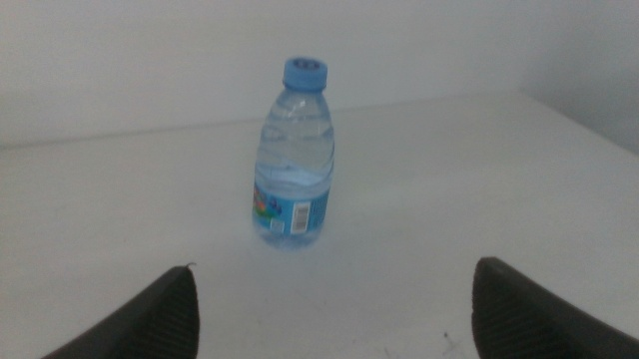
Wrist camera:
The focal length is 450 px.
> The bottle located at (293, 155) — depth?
33.3 centimeters.
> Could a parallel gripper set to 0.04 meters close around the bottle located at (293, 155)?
No.
